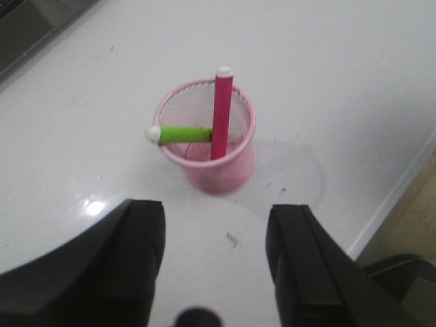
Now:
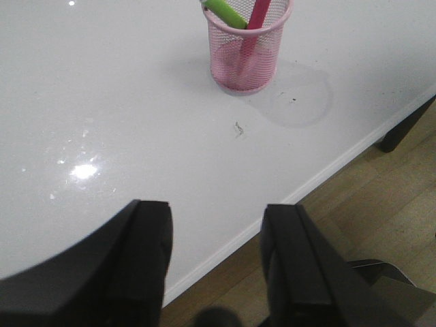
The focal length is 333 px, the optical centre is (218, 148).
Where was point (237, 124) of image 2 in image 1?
[229, 234]
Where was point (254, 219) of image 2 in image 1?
out of view
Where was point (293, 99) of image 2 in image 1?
[283, 189]
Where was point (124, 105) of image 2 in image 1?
hidden
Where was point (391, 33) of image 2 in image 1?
[371, 78]
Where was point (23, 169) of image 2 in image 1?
out of view
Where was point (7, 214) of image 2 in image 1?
out of view
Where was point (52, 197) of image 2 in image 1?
out of view
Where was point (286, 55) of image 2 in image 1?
[263, 134]
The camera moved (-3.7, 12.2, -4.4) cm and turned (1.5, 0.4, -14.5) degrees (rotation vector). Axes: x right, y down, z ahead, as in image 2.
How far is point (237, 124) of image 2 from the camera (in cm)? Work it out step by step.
In image 1: (229, 234)
Lens distortion: small
Without the rotation = (229, 234) rotated by (-1.5, -0.4, 14.5) degrees = (204, 243)
Parallax in y = 243 − 124 = 119 px
Pixels from centre = 243 − 148 = 95 px
Depth = (focal length × move down − pixels from centre × move ahead) ÷ parallax = (333 × 12.2 − 95 × (-4.4)) ÷ 119 = (4062.6 − (-418)) ÷ 119 = 4480.6 ÷ 119 = 37.7 cm
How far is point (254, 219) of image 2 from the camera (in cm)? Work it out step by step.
In image 1: out of view, so can't triangulate
Estimated depth ≈ 33.0 cm
